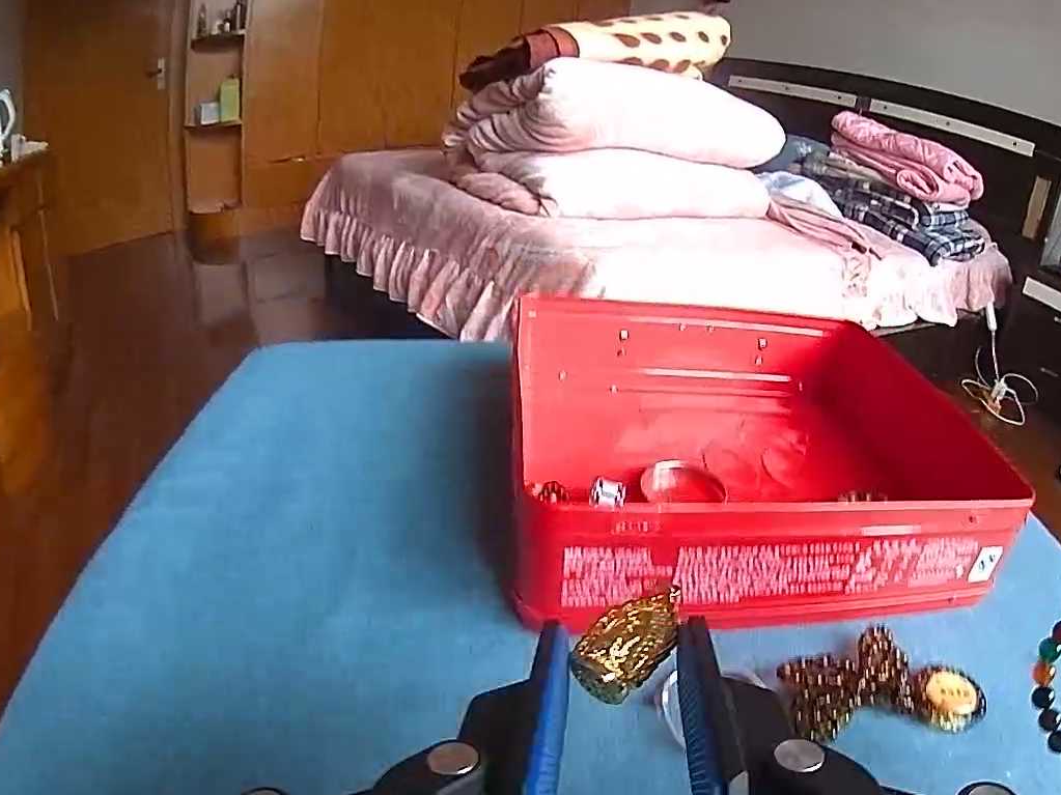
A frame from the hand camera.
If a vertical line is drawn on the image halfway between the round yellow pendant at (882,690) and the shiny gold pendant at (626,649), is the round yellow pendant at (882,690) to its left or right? right
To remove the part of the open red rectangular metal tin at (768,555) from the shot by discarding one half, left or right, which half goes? right
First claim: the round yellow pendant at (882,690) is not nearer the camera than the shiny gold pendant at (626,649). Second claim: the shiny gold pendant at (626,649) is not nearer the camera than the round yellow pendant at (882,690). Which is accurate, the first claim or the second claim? the first claim
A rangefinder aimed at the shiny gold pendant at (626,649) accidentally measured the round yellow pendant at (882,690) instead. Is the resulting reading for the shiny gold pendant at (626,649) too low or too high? too high
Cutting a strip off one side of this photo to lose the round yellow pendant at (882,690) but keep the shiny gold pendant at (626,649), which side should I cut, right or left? right
